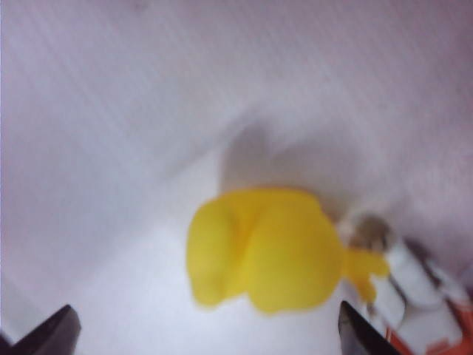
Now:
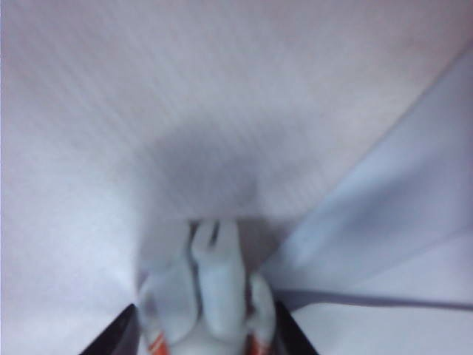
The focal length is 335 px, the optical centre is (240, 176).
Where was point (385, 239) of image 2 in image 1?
out of view
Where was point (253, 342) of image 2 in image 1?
out of view
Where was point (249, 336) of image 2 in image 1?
out of view
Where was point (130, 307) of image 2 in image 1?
on the gripper
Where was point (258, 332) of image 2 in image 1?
out of view
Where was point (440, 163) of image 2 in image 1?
out of view
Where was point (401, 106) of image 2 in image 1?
out of view
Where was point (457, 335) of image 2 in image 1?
out of view
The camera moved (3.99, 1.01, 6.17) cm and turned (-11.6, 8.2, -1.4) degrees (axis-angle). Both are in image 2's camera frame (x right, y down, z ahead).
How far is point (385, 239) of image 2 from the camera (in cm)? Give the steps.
Same point in image 1: out of view, so can't triangulate
Depth by eye ≈ 9.1 cm
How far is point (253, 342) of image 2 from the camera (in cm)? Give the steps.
Same point in image 1: out of view, so can't triangulate
Depth by eye ≈ 9.1 cm
